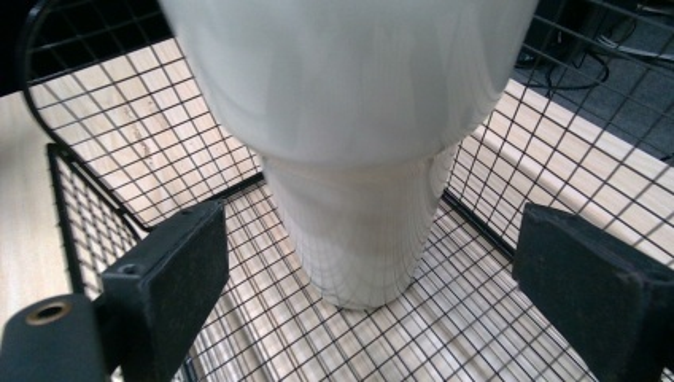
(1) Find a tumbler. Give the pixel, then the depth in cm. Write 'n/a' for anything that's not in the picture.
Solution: 358,198, 11 cm
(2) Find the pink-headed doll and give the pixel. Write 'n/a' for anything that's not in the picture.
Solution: n/a
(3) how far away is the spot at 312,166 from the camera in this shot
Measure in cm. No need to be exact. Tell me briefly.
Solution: 9 cm, roughly.
